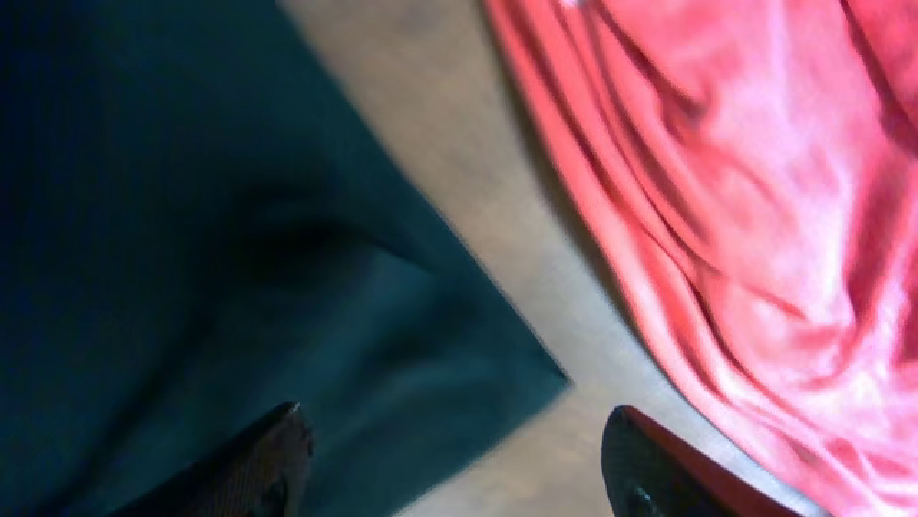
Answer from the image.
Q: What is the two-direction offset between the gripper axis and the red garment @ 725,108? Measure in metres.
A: 0.088 right, 0.053 up
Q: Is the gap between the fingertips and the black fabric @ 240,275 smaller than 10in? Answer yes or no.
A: Yes
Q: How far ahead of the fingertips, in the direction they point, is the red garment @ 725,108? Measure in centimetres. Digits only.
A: 8.6
